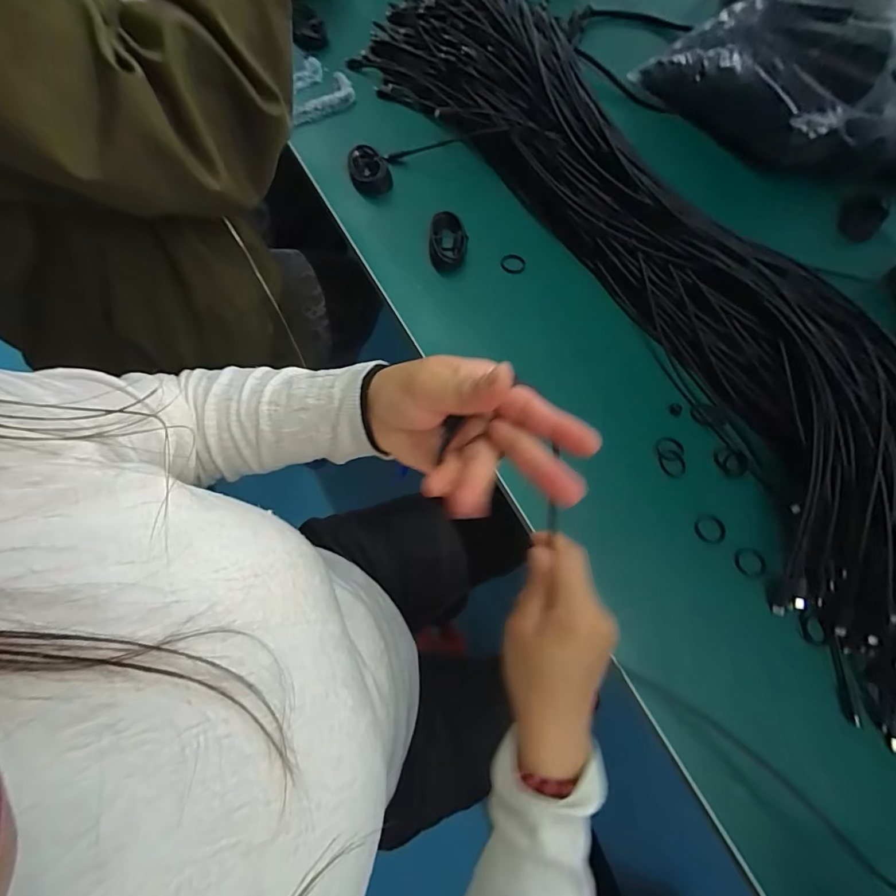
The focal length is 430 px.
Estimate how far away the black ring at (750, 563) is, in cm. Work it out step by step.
Endpoints: (734, 563), (766, 563)
Actual size ≈ 3.0 cm
Apparent size = 766 - 734 = 32 px
Depth = focal length × actual size / apparent size = 430 × 3.0 / 32 = 40.3 cm
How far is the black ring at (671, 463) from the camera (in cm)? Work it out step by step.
Endpoints: (659, 465), (686, 465)
Actual size ≈ 2.7 cm
Apparent size = 686 - 659 = 27 px
Depth = focal length × actual size / apparent size = 430 × 2.7 / 27 = 43.0 cm
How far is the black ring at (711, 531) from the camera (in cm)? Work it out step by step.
Endpoints: (693, 529), (725, 529)
Actual size ≈ 3.1 cm
Apparent size = 725 - 693 = 32 px
Depth = focal length × actual size / apparent size = 430 × 3.1 / 32 = 41.7 cm
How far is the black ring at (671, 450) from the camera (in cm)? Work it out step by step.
Endpoints: (654, 450), (684, 450)
Actual size ≈ 3.0 cm
Apparent size = 684 - 654 = 30 px
Depth = focal length × actual size / apparent size = 430 × 3.0 / 30 = 43.0 cm
